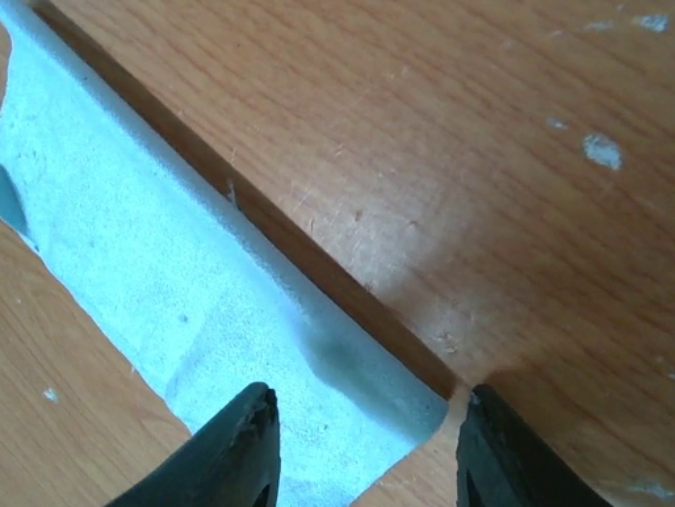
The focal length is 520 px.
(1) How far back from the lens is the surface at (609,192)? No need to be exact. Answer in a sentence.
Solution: The camera is separated from the surface at (609,192) by 7 centimetres.
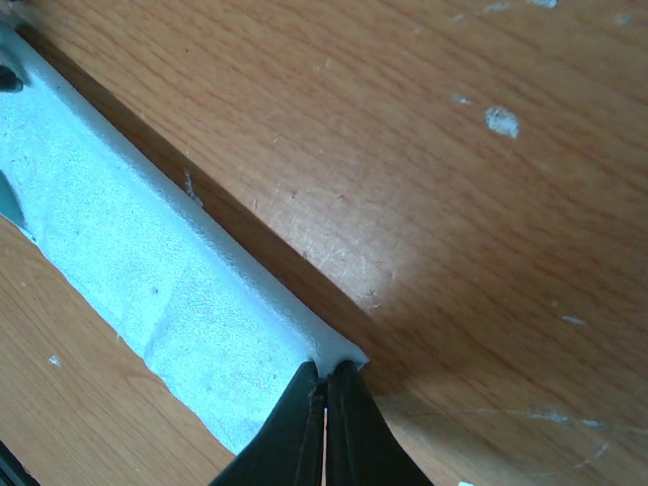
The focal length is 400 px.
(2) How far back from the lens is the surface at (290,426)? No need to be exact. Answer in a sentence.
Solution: The camera is separated from the surface at (290,426) by 6 centimetres.
